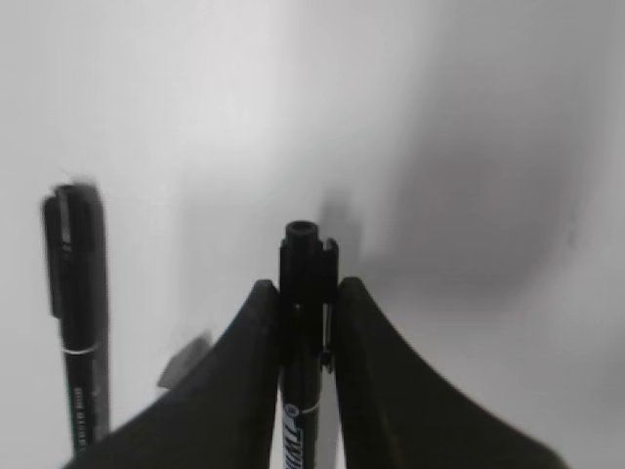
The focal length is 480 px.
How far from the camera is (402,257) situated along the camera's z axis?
5.50 inches

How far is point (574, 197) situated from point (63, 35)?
0.138 metres

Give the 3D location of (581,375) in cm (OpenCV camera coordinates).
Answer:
(8.4, 5.0, 15.2)

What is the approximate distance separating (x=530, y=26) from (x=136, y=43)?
0.312 feet

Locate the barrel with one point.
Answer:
[304, 322]

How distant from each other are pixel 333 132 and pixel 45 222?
0.083 m

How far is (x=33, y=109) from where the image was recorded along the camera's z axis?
127mm

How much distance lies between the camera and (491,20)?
114 mm

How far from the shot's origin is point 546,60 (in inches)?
4.61

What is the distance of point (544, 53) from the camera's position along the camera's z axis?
0.116 metres

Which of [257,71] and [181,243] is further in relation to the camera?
[181,243]

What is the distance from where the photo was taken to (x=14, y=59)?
0.400 feet

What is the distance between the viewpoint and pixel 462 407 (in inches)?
2.71

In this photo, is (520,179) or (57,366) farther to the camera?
(57,366)

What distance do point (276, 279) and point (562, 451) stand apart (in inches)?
4.49

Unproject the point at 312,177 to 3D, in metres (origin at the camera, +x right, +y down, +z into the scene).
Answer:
(0.000, -0.011, 0.131)

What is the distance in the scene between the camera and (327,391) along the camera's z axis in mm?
159
